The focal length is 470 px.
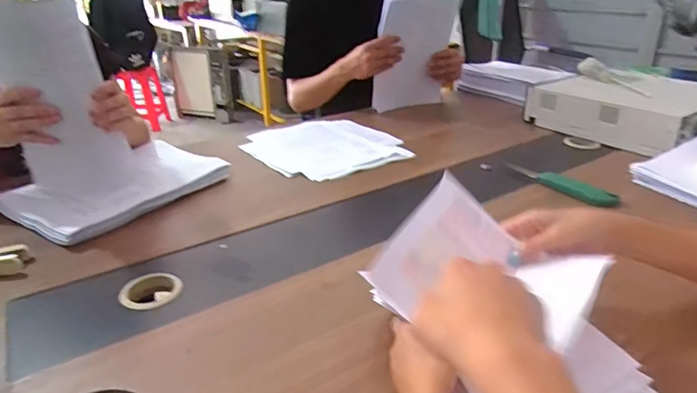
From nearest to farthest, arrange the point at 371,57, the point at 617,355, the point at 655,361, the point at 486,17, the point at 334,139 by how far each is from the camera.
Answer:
1. the point at 617,355
2. the point at 655,361
3. the point at 334,139
4. the point at 371,57
5. the point at 486,17

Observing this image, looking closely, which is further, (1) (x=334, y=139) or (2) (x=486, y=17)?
(2) (x=486, y=17)

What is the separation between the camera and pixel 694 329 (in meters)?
0.514

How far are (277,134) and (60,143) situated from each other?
0.469 metres

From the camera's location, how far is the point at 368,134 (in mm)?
1089

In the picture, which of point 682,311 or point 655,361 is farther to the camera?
point 682,311

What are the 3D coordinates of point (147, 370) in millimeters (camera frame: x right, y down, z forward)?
(-199, 172, 469)

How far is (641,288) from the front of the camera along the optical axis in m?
0.572

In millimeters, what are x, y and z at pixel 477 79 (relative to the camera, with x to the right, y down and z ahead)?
(441, -399, 1614)

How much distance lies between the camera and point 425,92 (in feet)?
4.598

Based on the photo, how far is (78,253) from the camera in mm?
690

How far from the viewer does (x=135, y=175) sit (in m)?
0.863

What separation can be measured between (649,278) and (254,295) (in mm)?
491

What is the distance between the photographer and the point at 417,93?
1.386 m

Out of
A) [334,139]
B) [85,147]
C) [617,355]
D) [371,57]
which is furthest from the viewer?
[371,57]

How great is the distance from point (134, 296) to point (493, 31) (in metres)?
2.415

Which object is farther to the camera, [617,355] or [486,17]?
[486,17]

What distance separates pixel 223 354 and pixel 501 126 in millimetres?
1008

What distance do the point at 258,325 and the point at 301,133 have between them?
0.666m

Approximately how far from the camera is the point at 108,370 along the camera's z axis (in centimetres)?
46.8

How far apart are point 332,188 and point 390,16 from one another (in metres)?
0.561

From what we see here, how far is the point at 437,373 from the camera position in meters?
0.380

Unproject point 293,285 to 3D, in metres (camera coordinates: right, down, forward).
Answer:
(-0.069, 0.112, 0.598)
